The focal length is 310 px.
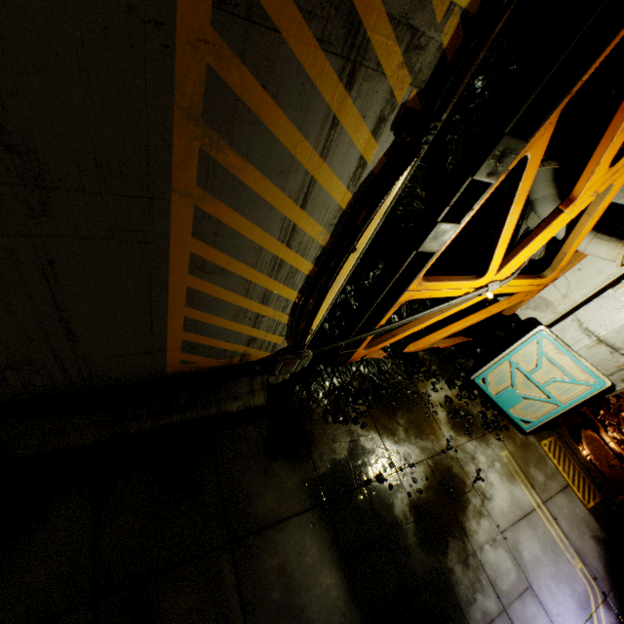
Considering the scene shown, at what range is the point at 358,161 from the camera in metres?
2.73

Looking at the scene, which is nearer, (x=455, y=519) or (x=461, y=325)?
(x=455, y=519)

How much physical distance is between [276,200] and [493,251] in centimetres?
397

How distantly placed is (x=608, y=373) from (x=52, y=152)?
30.4 ft

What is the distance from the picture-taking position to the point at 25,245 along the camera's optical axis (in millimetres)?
2291

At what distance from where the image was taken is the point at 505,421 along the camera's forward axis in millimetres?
7363

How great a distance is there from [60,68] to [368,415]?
6100mm

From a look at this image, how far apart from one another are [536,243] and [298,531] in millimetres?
5960

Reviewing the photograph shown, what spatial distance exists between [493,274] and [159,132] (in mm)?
5648

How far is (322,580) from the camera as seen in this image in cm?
426

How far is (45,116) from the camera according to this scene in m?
1.77

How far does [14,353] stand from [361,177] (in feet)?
12.4

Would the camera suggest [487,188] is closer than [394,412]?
Yes

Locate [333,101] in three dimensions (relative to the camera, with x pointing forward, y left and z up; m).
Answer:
(2.26, -0.16, 1.52)

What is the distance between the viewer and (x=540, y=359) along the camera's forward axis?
6684 millimetres

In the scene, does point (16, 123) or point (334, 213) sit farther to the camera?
point (334, 213)

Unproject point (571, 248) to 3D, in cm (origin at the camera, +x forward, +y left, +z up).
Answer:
(597, -497, 122)

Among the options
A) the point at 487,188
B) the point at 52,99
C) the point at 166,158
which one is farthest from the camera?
the point at 487,188

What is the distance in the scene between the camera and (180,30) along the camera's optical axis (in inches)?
66.4

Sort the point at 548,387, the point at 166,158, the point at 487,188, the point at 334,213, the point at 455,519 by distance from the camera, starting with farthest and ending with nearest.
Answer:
1. the point at 548,387
2. the point at 455,519
3. the point at 487,188
4. the point at 334,213
5. the point at 166,158

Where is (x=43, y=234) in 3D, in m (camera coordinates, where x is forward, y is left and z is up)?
(2.28, 1.96, 0.57)

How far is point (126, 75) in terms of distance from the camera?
175 centimetres

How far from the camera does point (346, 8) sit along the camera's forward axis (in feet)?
6.11
